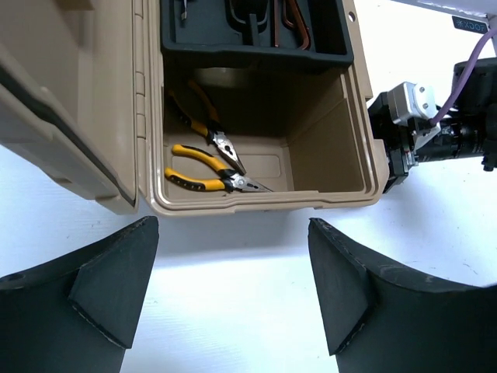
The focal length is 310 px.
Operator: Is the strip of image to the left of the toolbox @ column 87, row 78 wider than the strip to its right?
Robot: no
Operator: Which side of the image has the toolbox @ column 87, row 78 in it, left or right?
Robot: left
